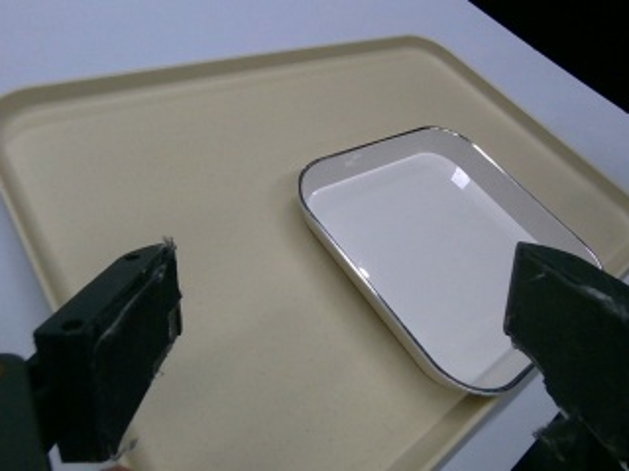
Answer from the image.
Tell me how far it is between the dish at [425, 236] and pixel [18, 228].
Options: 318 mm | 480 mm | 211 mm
211 mm
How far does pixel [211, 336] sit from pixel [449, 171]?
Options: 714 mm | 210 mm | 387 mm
210 mm
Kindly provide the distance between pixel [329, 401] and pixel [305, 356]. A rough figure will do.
22 mm.
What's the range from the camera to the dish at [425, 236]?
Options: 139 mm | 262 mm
262 mm
